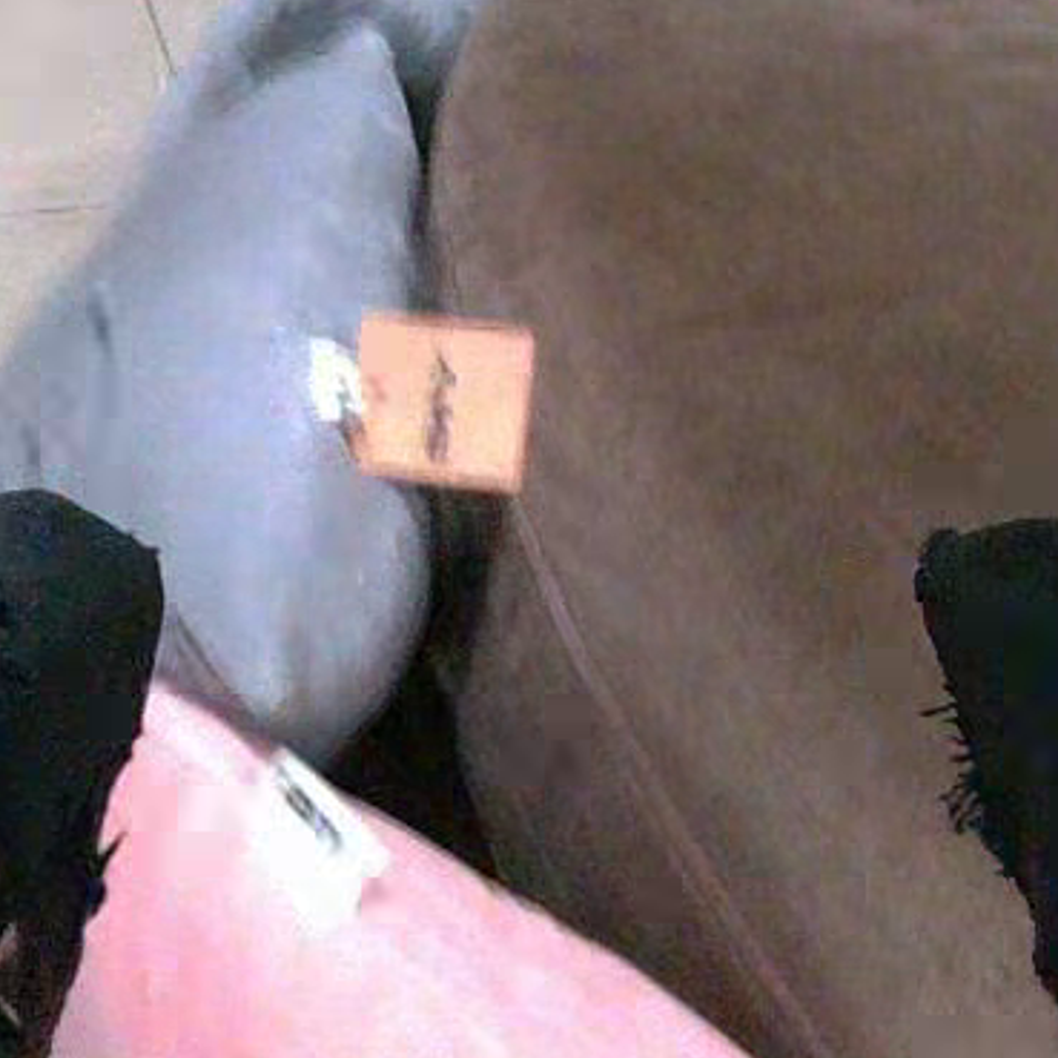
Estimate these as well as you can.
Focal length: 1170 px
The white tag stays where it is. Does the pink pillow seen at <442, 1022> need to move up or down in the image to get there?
up
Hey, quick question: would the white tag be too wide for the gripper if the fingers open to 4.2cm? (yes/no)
No
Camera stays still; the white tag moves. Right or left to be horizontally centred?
right
